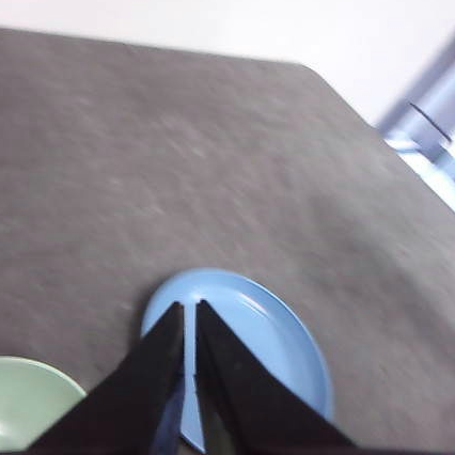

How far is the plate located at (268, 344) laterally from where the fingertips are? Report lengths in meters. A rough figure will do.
right 0.08 m

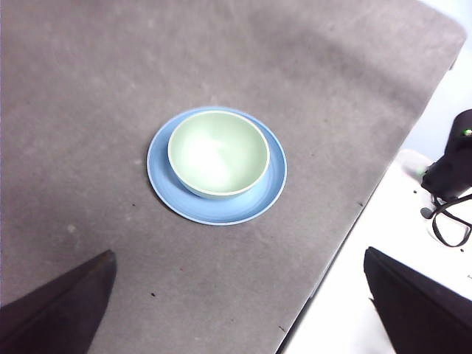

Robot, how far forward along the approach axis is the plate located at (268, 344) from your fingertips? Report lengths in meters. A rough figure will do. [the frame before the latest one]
0.33 m

